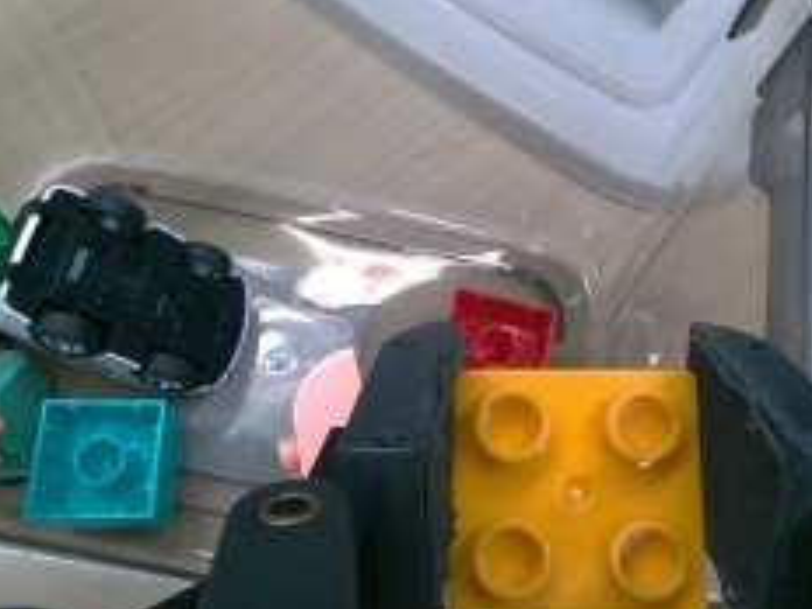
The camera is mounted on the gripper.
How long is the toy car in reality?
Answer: approx. 6.6cm
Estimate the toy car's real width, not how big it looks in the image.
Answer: approx. 4.2cm
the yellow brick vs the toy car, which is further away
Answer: the toy car
